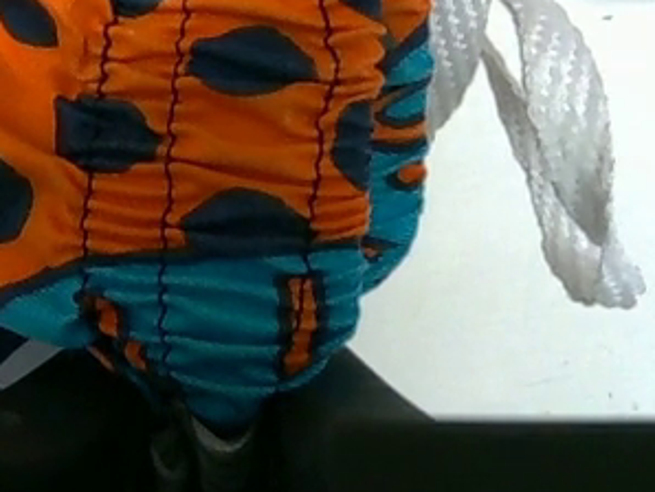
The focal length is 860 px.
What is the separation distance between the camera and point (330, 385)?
0.09m

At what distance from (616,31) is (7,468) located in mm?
345

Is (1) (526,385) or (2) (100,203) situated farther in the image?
(1) (526,385)

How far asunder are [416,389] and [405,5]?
11.71 inches

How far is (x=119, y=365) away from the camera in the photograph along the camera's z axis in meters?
0.08

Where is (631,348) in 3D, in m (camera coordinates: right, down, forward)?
(0.132, 0.044, 0.390)

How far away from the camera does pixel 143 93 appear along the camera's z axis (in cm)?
7.2

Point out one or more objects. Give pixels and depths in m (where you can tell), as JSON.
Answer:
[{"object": "shorts", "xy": [216, 69], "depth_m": 0.072}, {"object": "white drawstring", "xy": [535, 124]}]

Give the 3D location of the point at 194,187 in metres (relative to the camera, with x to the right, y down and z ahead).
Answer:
(-0.012, -0.005, 0.075)

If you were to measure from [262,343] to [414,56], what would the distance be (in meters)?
0.03

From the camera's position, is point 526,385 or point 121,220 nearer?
point 121,220

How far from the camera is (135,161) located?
0.244 feet

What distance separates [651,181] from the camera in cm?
37.1

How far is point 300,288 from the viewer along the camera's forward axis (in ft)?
0.26

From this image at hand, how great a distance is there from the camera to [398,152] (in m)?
0.08

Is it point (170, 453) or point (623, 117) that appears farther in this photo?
point (623, 117)

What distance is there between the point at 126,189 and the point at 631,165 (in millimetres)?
325

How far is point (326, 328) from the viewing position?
0.266 feet
